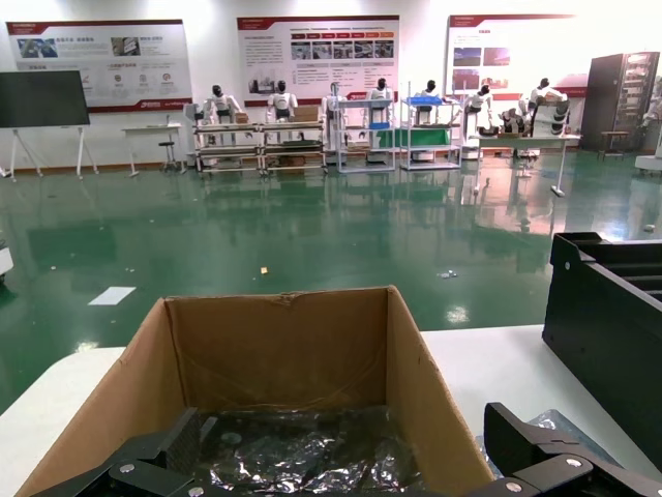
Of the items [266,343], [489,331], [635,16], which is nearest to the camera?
[266,343]

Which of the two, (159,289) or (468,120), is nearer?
(159,289)

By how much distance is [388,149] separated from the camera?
620.2 centimetres

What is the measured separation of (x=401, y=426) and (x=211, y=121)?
6.677 metres

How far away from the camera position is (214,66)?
6544mm

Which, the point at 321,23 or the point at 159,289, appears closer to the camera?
the point at 159,289

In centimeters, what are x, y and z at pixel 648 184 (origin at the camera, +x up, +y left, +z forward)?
(73.3, -379.8, 476.5)

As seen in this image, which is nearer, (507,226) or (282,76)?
(507,226)

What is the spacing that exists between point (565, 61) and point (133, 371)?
7844 millimetres

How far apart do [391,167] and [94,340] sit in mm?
5005

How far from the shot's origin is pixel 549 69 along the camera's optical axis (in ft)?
21.133

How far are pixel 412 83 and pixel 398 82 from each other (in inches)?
8.75

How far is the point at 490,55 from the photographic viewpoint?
6432 millimetres

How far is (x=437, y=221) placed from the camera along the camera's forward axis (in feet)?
12.393

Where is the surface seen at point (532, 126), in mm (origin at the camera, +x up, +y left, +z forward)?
(1258, -2145, 4237)

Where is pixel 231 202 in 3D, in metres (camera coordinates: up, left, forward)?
(0.511, 1.123, 4.708)

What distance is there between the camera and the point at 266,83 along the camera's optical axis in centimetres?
668.0

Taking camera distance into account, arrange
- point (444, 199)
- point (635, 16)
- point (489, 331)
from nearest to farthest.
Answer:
point (489, 331), point (444, 199), point (635, 16)

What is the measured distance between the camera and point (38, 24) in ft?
19.607

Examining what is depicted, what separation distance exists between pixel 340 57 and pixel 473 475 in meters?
7.119

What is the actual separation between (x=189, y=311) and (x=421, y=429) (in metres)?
0.253

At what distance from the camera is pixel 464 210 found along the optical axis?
4.043m

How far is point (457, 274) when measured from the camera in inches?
104.94
